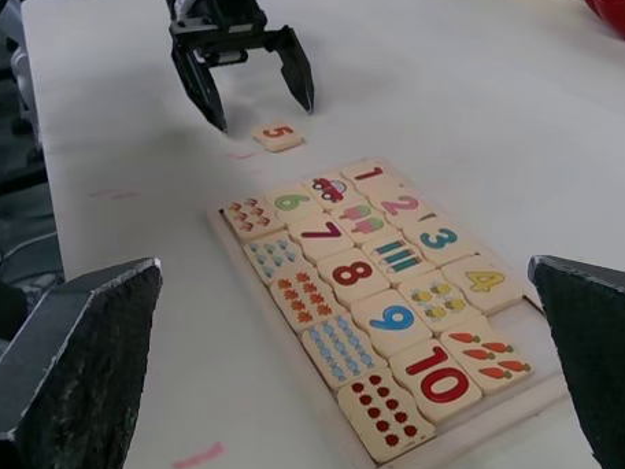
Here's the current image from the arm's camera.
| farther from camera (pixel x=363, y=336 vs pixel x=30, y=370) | pixel x=363, y=336 |
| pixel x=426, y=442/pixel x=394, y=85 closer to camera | pixel x=426, y=442 |
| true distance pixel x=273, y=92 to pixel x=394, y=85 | 10 cm |
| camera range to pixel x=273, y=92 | 46 cm |
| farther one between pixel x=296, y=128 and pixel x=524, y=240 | pixel x=296, y=128 |
